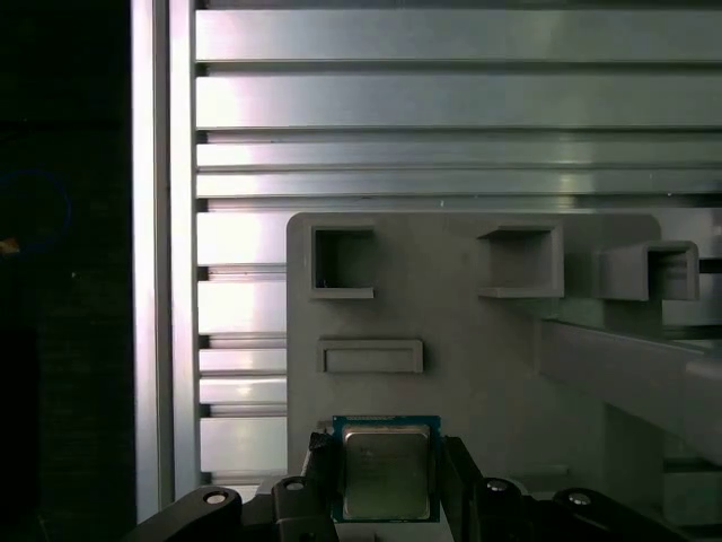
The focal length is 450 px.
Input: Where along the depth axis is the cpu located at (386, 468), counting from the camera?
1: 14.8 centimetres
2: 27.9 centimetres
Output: 1
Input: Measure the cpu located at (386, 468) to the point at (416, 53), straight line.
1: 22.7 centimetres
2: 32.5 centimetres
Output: 1
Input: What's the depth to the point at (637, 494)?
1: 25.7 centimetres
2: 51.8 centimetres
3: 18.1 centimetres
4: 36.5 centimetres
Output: 1
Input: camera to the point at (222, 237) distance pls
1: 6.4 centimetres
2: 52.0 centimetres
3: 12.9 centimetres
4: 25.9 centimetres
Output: 4
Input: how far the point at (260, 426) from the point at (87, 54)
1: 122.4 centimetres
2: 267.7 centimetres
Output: 1
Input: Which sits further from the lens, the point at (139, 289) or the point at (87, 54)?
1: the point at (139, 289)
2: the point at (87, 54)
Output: 2
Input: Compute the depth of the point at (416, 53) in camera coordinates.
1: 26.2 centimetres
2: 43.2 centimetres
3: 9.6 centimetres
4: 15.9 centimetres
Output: 1
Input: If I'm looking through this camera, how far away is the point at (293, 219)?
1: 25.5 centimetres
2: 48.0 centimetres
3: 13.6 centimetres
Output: 1
